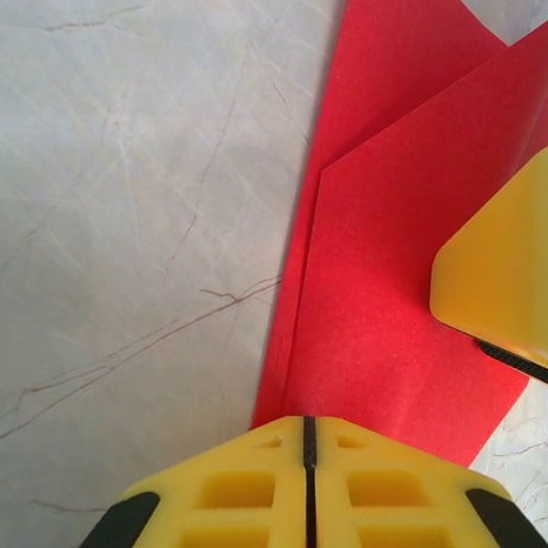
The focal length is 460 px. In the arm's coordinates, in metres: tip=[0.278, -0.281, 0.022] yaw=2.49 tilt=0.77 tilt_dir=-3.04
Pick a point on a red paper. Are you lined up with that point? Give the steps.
Red paper: pixel (436, 112)
Spot straight below the gripper: (296, 435)
Error right in the picture ≈ 0.038 m
Error up in the picture ≈ 0.074 m
Picture right, in the arm's axes = (cos(yaw), sin(yaw)) = (cos(2.49), sin(2.49)) = (-0.795, 0.606)
Picture up, in the arm's axes = (-sin(yaw), cos(yaw)) = (-0.606, -0.795)
Move = error right × picture right + error up × picture up = 0.038 × (-0.795, 0.606) + 0.074 × (-0.606, -0.795) = (-0.075, -0.036) m
Goal = tip + move = (0.278, -0.281) + (-0.075, -0.036) = (0.203, -0.317) m
Length of the move = √((-0.075)² + (-0.036)²) = 0.083 m
Lined up (within 0.02 m)? 0.083 ≥ 0.02, so no
